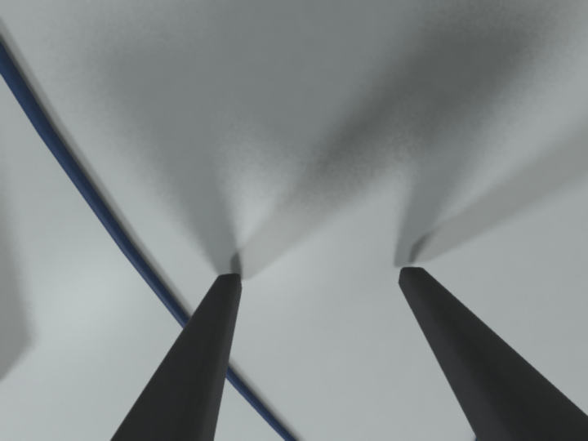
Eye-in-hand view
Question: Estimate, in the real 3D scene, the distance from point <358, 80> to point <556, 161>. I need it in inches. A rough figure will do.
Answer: Roughly 3 inches in a straight line.

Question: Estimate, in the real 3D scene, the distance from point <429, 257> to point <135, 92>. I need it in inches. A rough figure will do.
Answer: Roughly 4 inches in a straight line.

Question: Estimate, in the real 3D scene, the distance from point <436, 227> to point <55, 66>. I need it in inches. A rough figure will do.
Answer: Roughly 5 inches in a straight line.

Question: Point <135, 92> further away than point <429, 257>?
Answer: Nope

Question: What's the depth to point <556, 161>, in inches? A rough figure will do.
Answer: 4 inches or so.

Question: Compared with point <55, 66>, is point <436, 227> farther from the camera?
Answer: Yep

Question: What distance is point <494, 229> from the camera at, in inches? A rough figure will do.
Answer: It's about 4 inches away.

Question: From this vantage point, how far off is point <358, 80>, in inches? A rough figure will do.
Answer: The depth is 3 inches.

